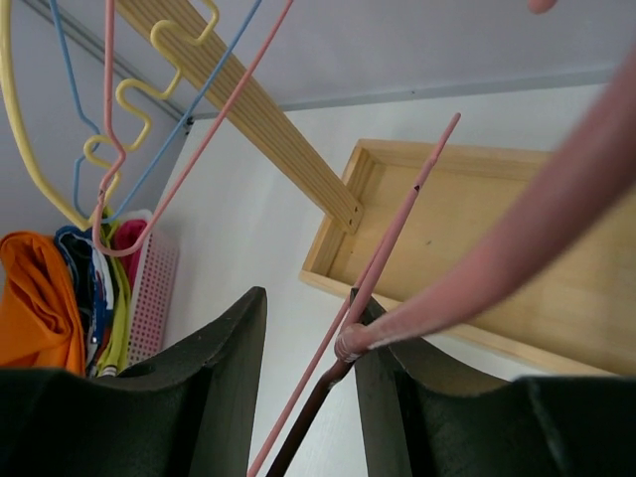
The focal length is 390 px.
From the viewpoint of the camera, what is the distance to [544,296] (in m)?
0.434

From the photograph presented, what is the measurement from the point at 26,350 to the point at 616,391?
67.7cm

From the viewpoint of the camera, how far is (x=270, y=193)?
72.9 cm

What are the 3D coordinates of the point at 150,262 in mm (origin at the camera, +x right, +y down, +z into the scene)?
(-304, 38, 705)

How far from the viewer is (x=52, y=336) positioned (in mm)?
546

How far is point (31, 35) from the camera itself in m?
0.737

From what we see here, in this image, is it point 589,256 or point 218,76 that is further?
point 589,256

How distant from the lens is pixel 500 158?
1.566 feet

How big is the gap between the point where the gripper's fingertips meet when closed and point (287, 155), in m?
0.321

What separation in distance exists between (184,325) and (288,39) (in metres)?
0.533

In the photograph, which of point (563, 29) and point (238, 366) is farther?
point (563, 29)

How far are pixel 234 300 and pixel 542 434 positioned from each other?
668mm

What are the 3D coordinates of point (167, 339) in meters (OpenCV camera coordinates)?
(-0.280, 0.181, 0.721)

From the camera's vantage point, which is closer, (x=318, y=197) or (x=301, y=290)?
(x=318, y=197)

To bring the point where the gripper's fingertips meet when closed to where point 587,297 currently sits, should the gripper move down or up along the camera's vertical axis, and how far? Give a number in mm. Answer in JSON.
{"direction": "down", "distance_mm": 40}

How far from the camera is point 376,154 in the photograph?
1.943 feet

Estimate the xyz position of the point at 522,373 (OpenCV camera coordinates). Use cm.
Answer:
(22.4, 14.4, 42.3)

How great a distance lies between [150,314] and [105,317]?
0.098 metres

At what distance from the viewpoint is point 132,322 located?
0.641m

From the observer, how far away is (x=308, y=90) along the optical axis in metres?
0.758

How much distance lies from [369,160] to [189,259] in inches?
16.20

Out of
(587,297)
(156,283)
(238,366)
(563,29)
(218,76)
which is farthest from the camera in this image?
(156,283)

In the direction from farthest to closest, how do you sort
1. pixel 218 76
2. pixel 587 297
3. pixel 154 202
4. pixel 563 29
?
pixel 154 202, pixel 563 29, pixel 587 297, pixel 218 76

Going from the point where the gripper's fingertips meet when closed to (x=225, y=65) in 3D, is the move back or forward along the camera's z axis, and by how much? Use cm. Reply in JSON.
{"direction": "forward", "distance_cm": 20.6}

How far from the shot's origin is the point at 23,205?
0.764m

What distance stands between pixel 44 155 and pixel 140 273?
1.162 feet

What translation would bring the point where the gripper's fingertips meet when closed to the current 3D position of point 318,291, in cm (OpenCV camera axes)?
(0.5, 5.6, 44.5)
